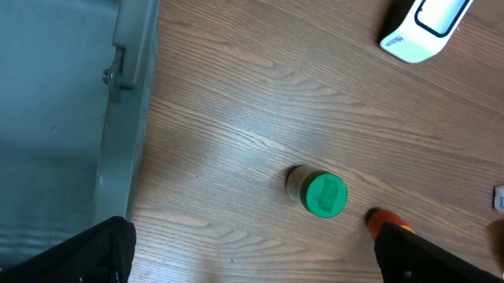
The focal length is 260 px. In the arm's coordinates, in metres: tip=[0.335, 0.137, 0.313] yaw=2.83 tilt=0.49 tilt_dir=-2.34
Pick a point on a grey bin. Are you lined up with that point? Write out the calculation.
Grey bin: at (74, 117)
Where the gripper would land: (206, 157)
Error right in the picture ≈ -0.186 m
Error up in the picture ≈ 0.060 m
Picture right, in the arm's axes = (cos(yaw), sin(yaw)) = (cos(2.83), sin(2.83)) = (-0.952, 0.307)
Picture up, in the arm's axes = (-sin(yaw), cos(yaw)) = (-0.307, -0.952)
Move = error right · picture right + error up · picture up = -0.186 · (-0.952, 0.307) + 0.060 · (-0.307, -0.952) = (0.159, -0.114) m
Target = tip + move = (0.335, 0.137) + (0.159, -0.114) = (0.494, 0.023) m
Length of the move = √(0.159² + (-0.114)²) = 0.196 m
Lined up (within 0.02 m)? 0.196 ≥ 0.02, so no
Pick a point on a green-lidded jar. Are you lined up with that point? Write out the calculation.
Green-lidded jar: at (316, 187)
Where the gripper would land: (206, 157)
Error right in the picture ≈ 0.148 m
Error up in the picture ≈ -0.035 m
Picture right, in the arm's axes = (cos(yaw), sin(yaw)) = (cos(2.83), sin(2.83)) = (-0.952, 0.307)
Picture up, in the arm's axes = (-sin(yaw), cos(yaw)) = (-0.307, -0.952)
Move = error right · picture right + error up · picture up = 0.148 · (-0.952, 0.307) + (-0.035) · (-0.307, -0.952) = (-0.130, 0.079) m
Target = tip + move = (0.335, 0.137) + (-0.130, 0.079) = (0.205, 0.216) m
Length of the move = √((-0.130)² + 0.079²) = 0.152 m
Lined up (within 0.02 m)? 0.152 ≥ 0.02, so no
